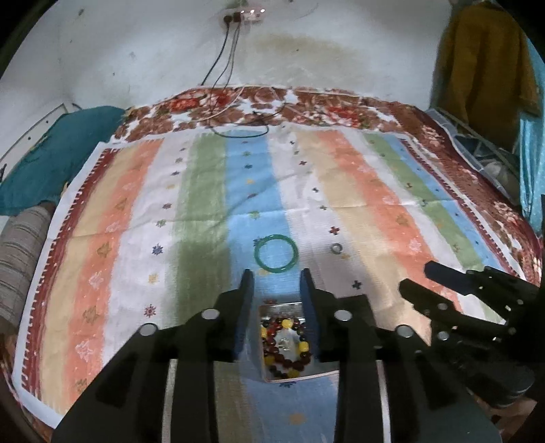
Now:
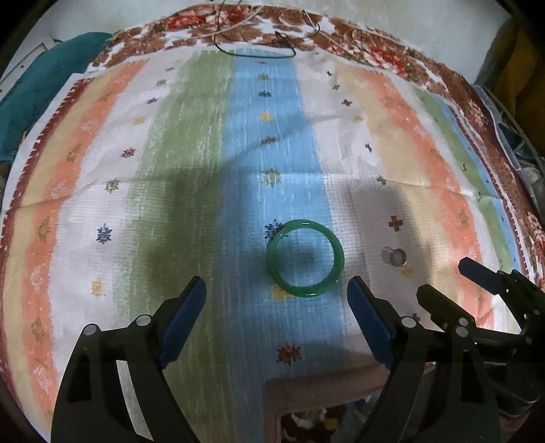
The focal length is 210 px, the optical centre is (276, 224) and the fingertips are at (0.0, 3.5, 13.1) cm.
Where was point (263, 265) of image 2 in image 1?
[253, 259]
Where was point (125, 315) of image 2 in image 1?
[173, 289]
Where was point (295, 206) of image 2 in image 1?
[269, 228]
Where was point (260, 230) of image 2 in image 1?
[250, 242]
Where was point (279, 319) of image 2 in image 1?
[263, 285]
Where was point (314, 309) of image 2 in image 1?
[283, 279]
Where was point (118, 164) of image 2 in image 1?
[161, 212]
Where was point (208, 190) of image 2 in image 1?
[220, 224]
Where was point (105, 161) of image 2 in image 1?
[150, 210]
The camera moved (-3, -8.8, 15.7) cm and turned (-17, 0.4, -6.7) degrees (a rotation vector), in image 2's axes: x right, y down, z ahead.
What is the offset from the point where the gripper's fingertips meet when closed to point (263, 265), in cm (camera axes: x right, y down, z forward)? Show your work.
Match in image 1: (253, 259)
Lens distortion: small
Corrected for the turn = (253, 259) rotated by (17, -0.4, 6.7) degrees = (251, 193)
Parallax in y = 193 - 265 = -72 px
Pixels from centre = 193 - 224 = -31 px
Depth = (focal length × move down - pixels from centre × move ahead) / parallax = (210 × (-8.8) - (-31) × 15.7) / (-72) = (-1848 - (-486.7)) / (-72) = -1361.3 / (-72) = 18.9 cm
Right of the camera = (x - centre x) × depth / focal length = (263 - 276) × 18.9 / 210 = -1.2 cm
Down from the camera = (y - centre y) × depth / focal length = (265 - 224) × 18.9 / 210 = 3.7 cm
Offset = (right, down, depth) - fingertips = (-1.2, 3.7, 18.9) - (0.0, 3.5, 13.1) = (-1.2, 0.2, 5.8) cm
If I closed now, would that point be between the fingertips? no
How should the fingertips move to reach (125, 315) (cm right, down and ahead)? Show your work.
Match in image 1: (173, 289)
Lens distortion: too large to triangulate
Estimated depth ≈ 14.2 cm
Right of the camera ≈ -13.8 cm
Down from the camera ≈ 8.3 cm
Offset = (right, down, depth) - fingertips = (-13.8, 8.3, 14.2) - (0.0, 3.5, 13.1) = (-13.8, 4.8, 1.1) cm
If I closed now, would that point be between the fingertips? no
